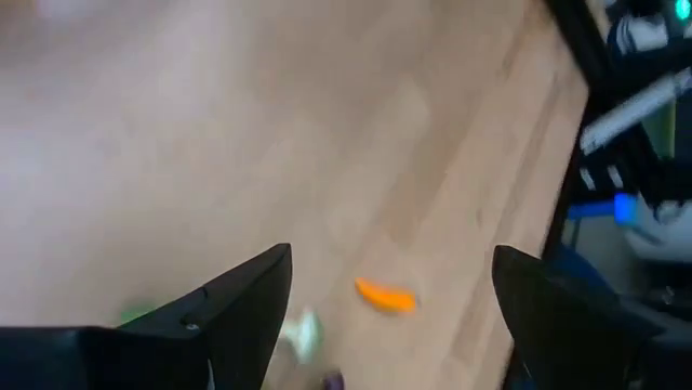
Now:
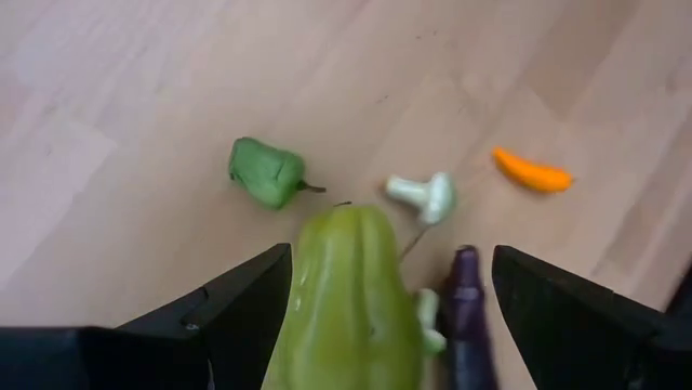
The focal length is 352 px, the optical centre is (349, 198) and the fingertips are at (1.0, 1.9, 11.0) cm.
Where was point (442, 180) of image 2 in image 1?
[310, 319]
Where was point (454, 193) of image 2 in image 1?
[321, 329]
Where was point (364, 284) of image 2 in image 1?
out of view
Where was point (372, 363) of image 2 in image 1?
out of view
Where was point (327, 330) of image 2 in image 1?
out of view
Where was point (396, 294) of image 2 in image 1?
out of view
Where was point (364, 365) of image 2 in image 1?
out of view
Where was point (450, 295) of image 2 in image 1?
out of view
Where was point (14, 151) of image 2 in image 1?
out of view
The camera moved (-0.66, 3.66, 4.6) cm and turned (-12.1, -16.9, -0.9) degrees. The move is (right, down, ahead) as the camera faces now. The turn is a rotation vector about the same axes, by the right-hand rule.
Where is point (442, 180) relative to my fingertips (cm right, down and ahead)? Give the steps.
In image 1: (310, 319)
Lens distortion: small
With the camera's turn undone = (310, 319) rotated by (12.1, 16.9, 0.9) degrees = (413, 241)
Disparity in y = 241 - 180 = 61 px
Pixels from centre = 241 - 198 = 43 px
Depth = (focal length * move down - pixels from centre * move ahead) / disparity = (352 * 3.66 - 43 * 4.6) / 61 = (1288.32 - 197.8) / 61 = 1090.52 / 61 = 17.9 cm
Right of the camera = (x - centre x) * depth / focal length = (442 - 349) * 17.9 / 352 = 4.7 cm
Down from the camera = (y - centre y) * depth / focal length = (180 - 198) * 17.9 / 352 = -0.9 cm
Offset = (right, down, depth) - fingertips = (4.7, -0.9, 17.9) - (1.0, 1.9, 11.0) = (3.7, -2.8, 6.9) cm
Between the fingers? no
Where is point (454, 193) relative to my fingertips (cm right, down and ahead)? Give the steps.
In image 1: (321, 329)
Lens distortion: small
With the camera's turn undone = (321, 329) rotated by (12.1, 16.9, 0.9) degrees = (424, 251)
Disparity in y = 251 - 193 = 58 px
Pixels from centre = 251 - 198 = 53 px
Depth = (focal length * move down - pixels from centre * move ahead) / disparity = (352 * 3.66 - 53 * 4.6) / 58 = (1288.32 - 243.8) / 58 = 1044.52 / 58 = 18.0 cm
Right of the camera = (x - centre x) * depth / focal length = (454 - 349) * 18.0 / 352 = 5.4 cm
Down from the camera = (y - centre y) * depth / focal length = (193 - 198) * 18.0 / 352 = -0.3 cm
Offset = (right, down, depth) - fingertips = (5.4, -0.3, 18.0) - (1.0, 1.9, 11.0) = (4.4, -2.2, 7.0) cm
Between the fingers? no
